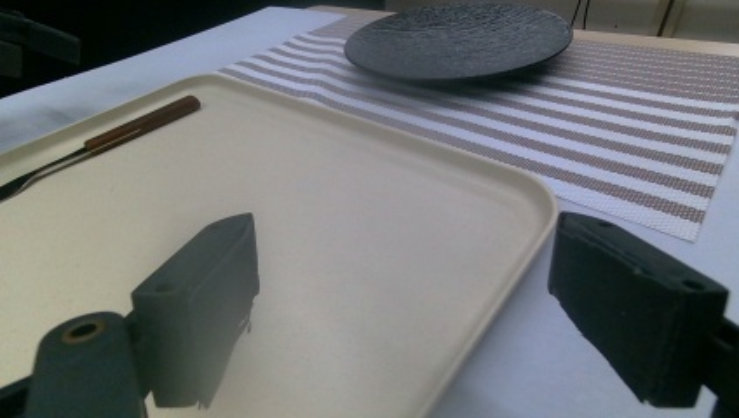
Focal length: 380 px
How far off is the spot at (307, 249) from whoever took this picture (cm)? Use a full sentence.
The camera sees the spot at (307, 249) at a depth of 19.4 cm.

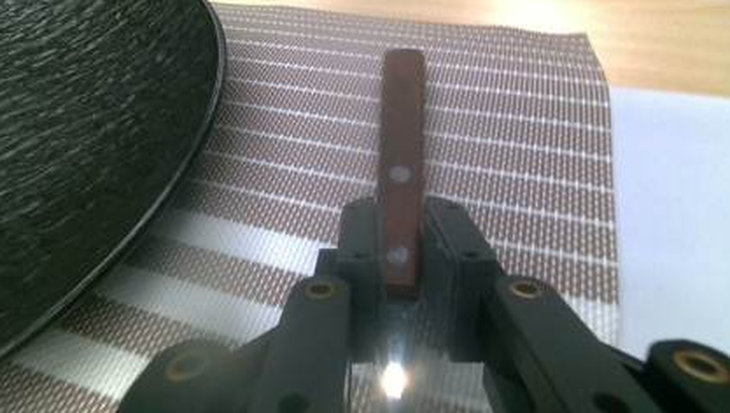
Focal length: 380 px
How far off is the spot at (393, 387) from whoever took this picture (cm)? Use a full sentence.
The camera sees the spot at (393, 387) at a depth of 9.3 cm.

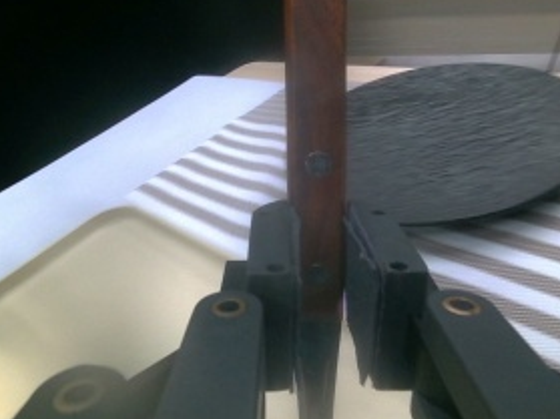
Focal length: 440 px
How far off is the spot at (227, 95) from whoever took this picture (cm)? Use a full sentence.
The camera sees the spot at (227, 95) at a depth of 53.8 cm.

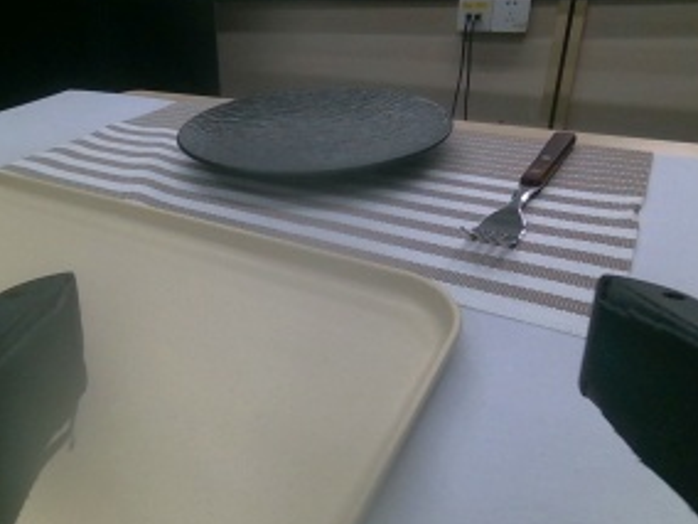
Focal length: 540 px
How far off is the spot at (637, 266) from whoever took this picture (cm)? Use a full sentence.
The camera sees the spot at (637, 266) at a depth of 26.6 cm.

